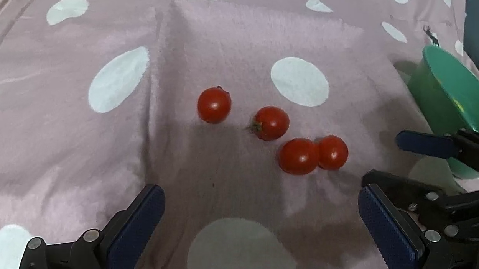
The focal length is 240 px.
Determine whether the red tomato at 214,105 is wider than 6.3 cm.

No

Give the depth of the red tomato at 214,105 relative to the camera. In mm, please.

The camera sees the red tomato at 214,105 at a depth of 180 mm.

